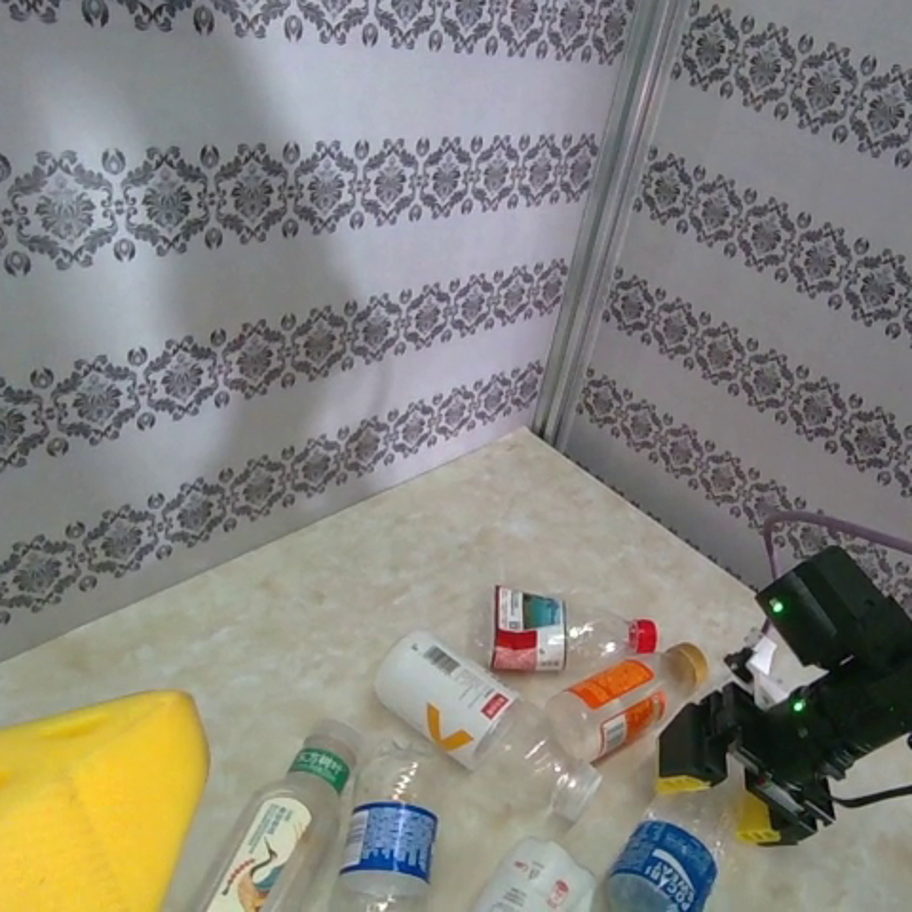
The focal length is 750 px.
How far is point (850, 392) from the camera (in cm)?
72.5
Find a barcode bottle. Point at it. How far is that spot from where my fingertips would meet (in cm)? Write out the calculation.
Where the fingertips would meet: pixel (577, 734), depth ≈ 9.4 cm
Barcode bottle: pixel (390, 835), depth ≈ 47.3 cm
Forward = object depth - fingertip depth = 47.3 - 9.4 = 37.9 cm
Right of the fingertips ≈ -11.5 cm
Down from the fingertips ≈ 20.3 cm
Total distance = √(forward² + right² + down²) = √(37.9² + (-11.5)² + 20.3²) = 44.5 cm
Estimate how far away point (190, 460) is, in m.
0.60
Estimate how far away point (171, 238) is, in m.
0.49
